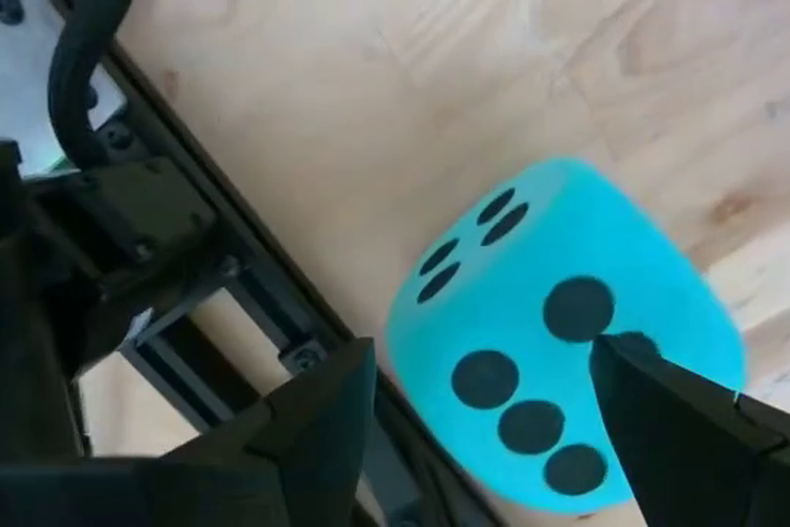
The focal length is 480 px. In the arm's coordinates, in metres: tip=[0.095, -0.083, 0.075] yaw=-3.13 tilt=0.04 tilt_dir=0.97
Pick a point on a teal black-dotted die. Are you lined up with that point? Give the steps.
Teal black-dotted die: at (563, 352)
Where the gripper would land: (477, 318)
Gap right in the picture ≈ 0.023 m
Gap up in the picture ≈ -0.009 m
Picture right, in the arm's axes = (cos(yaw), sin(yaw)) = (cos(-3.13), sin(-3.13)) = (-1.000, -0.012)
Picture up, in the arm's axes = (-sin(yaw), cos(yaw)) = (0.012, -1.000)
Move = gap right × picture right + gap up × picture up = 0.023 × (-1.000, -0.012) + (-0.009) × (0.012, -1.000) = (-0.023, 0.009) m
New position = tip + move = (0.095, -0.083) + (-0.023, 0.009) = (0.072, -0.074) m
Length of the move = √((-0.023)² + 0.009²) = 0.025 m
Lined up (within 0.02 m)? 0.025 ≥ 0.02, so no
